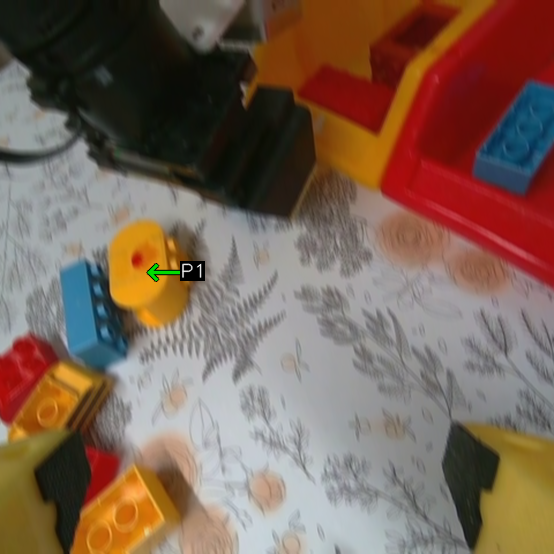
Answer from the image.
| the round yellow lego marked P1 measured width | 0.050 m |
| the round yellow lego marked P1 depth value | 0.268 m |
